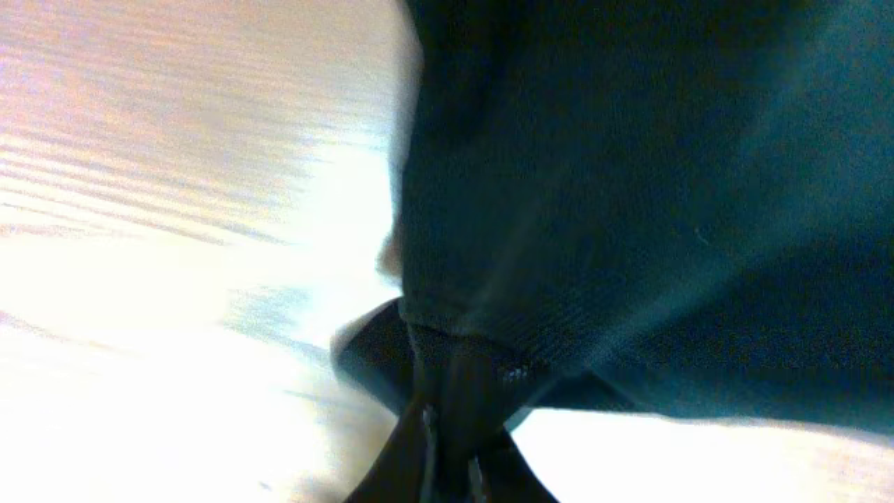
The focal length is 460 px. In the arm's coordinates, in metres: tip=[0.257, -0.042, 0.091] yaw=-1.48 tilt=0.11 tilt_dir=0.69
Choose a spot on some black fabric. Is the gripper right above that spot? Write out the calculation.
Black fabric: pixel (647, 196)
Where the gripper would land: (463, 249)
Gap right in the picture ≈ 0.070 m
Gap up in the picture ≈ 0.025 m
Picture right, in the arm's axes = (cos(yaw), sin(yaw)) = (cos(-1.48), sin(-1.48)) = (0.091, -0.996)
Picture up, in the arm's axes = (-sin(yaw), cos(yaw)) = (0.996, 0.091)
Move = gap right × picture right + gap up × picture up = 0.070 × (0.091, -0.996) + 0.025 × (0.996, 0.091) = (0.031, -0.067) m
Target = tip + move = (0.257, -0.042) + (0.031, -0.067) = (0.288, -0.109) m
Length of the move = √(0.031² + (-0.067)²) = 0.074 m
Lined up (within 0.02 m)? 0.074 ≥ 0.02, so no
